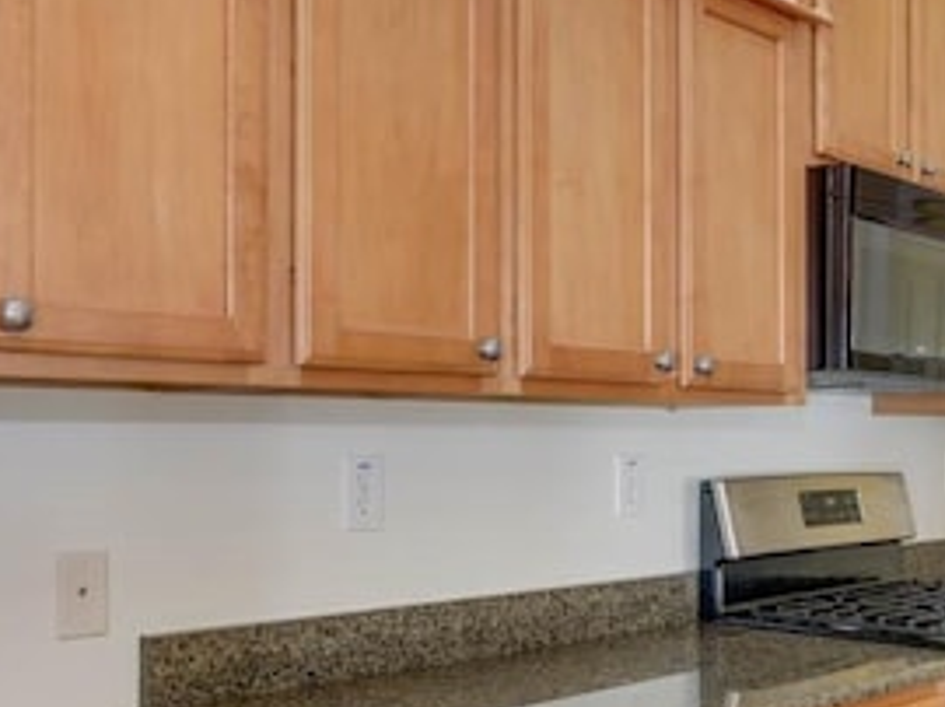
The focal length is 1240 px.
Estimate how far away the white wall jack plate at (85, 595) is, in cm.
169.3
